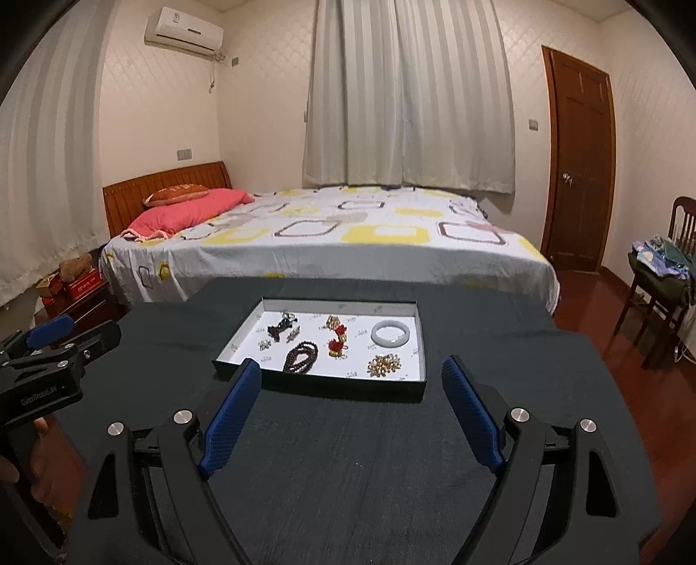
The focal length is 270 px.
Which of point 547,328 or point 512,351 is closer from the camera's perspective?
point 512,351

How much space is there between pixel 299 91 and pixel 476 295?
2.10 m

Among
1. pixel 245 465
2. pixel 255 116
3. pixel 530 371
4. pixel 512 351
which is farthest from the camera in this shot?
pixel 255 116

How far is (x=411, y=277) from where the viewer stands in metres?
0.69

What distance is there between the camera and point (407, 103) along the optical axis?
5.141ft

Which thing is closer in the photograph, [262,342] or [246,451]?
[246,451]

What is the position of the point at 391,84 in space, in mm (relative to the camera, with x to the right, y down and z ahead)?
(286, -1487, 1477)

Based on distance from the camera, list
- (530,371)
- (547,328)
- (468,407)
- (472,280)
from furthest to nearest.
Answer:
(472,280)
(547,328)
(530,371)
(468,407)

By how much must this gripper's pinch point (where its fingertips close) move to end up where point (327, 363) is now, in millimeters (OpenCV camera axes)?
(-40, 78, 285)

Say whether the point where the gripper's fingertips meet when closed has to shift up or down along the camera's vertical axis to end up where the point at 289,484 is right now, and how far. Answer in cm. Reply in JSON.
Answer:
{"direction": "down", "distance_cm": 17.9}

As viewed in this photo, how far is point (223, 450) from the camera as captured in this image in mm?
69

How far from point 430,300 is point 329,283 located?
0.877 feet

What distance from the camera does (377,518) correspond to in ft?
0.64

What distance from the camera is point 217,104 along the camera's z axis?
180.4 cm

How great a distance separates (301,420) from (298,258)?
52.1cm

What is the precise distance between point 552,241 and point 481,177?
2.877 ft

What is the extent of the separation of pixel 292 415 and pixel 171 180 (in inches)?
78.39

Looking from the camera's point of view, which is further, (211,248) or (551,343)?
(211,248)

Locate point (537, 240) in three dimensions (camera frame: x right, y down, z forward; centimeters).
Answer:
(159.2, -43.1, 185.4)

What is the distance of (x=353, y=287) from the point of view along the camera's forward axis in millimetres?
675

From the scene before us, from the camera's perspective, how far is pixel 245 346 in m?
0.46

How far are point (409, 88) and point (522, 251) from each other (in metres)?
1.59

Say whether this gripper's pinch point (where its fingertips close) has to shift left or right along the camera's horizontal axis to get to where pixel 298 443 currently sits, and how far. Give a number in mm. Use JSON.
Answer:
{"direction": "left", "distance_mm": 67}

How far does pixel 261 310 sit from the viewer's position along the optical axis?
0.54 meters

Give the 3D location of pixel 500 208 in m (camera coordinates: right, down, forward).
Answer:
(1.175, -0.653, 1.806)

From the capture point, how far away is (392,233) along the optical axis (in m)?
0.79

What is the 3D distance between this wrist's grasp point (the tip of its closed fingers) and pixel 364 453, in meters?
0.21
